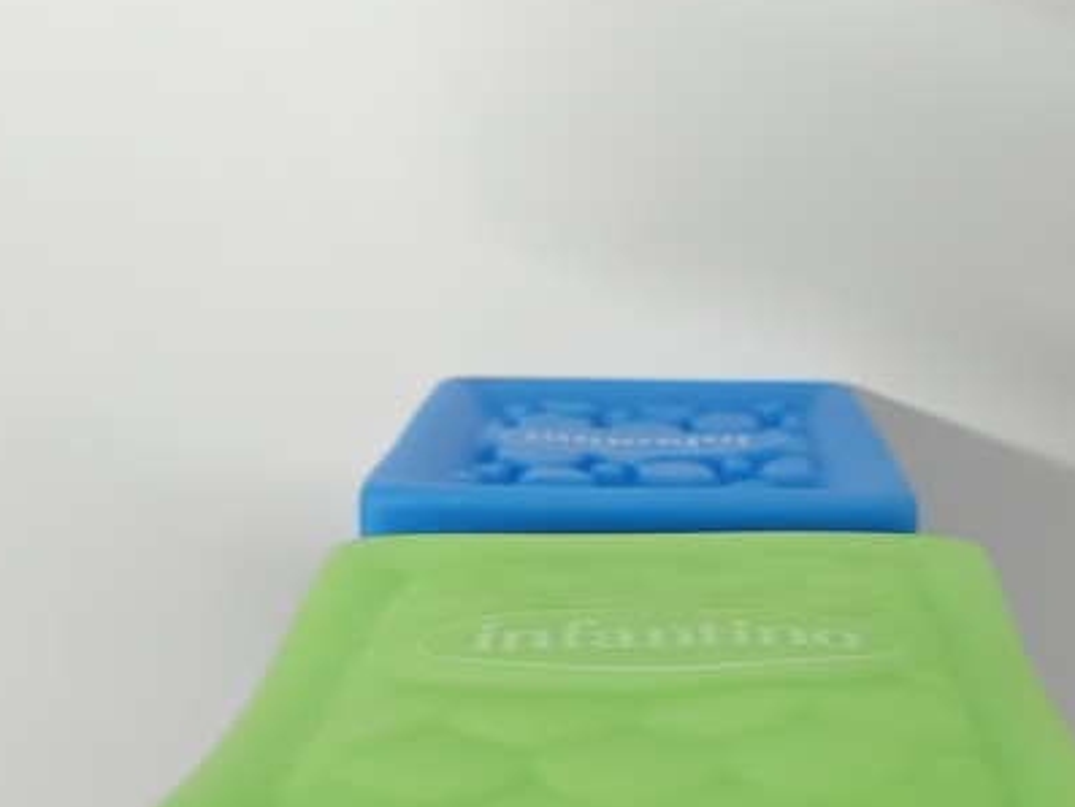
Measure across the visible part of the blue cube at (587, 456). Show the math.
Real size ≈ 5.2 cm
Endpoints: (388, 456), (892, 456)
Apparent size = 892 - 388 = 504 px
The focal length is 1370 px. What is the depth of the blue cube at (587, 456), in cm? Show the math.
Distance from the camera = focal length × real size / apparent size = 1370 × 5.2 / 504 = 14.1 cm
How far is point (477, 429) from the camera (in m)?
0.153
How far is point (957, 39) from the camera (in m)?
0.163
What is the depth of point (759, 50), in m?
0.164
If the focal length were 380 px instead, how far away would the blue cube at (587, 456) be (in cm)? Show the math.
Distance from the camera = focal length × real size / apparent size = 380 × 5.2 / 504 = 3.9 cm
